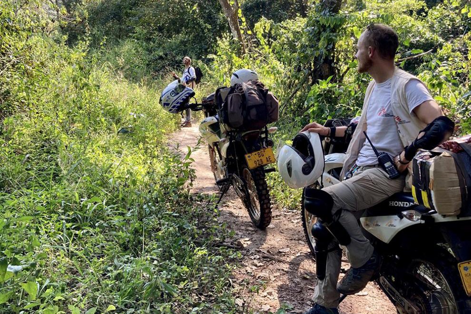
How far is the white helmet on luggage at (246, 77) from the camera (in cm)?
461.7
